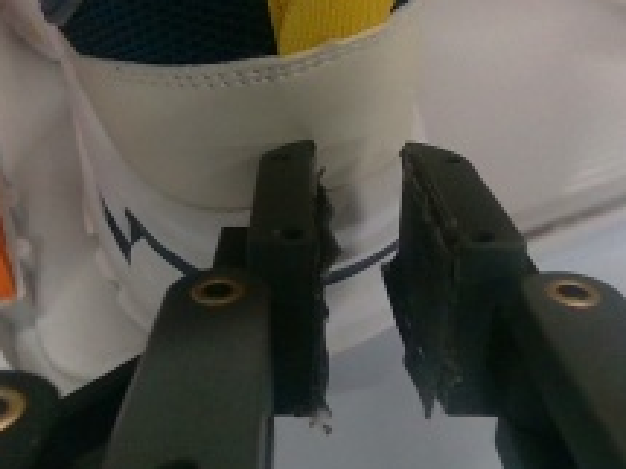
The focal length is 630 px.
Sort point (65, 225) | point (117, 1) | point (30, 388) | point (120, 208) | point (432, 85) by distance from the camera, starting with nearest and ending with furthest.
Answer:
point (30, 388)
point (117, 1)
point (120, 208)
point (65, 225)
point (432, 85)

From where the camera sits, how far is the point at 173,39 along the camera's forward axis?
0.337ft

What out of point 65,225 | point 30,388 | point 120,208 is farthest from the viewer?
point 65,225

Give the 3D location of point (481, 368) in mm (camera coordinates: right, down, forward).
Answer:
(22, 18, 83)

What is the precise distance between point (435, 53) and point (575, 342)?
6.10 inches

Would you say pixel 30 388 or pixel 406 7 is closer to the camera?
pixel 30 388

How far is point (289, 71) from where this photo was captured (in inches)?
4.28

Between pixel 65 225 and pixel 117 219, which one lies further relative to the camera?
pixel 65 225

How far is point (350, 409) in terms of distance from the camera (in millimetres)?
145

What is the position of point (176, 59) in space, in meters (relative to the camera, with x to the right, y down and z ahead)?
(-0.023, -0.030, 0.106)

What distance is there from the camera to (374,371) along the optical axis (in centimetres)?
14.9

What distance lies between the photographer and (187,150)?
4.35 inches

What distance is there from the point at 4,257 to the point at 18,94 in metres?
0.067

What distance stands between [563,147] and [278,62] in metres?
0.115

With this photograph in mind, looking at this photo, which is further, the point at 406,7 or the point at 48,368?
the point at 48,368

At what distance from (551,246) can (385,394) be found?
63 mm

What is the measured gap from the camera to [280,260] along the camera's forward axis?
0.079 meters

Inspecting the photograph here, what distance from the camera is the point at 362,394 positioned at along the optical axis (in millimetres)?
146

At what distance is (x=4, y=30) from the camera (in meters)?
0.188

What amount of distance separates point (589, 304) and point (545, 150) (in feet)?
0.413

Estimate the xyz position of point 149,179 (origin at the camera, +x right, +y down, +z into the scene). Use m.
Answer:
(-0.031, -0.010, 0.118)

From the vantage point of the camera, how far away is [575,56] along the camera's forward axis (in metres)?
0.210

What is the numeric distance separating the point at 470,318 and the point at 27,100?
5.77 inches
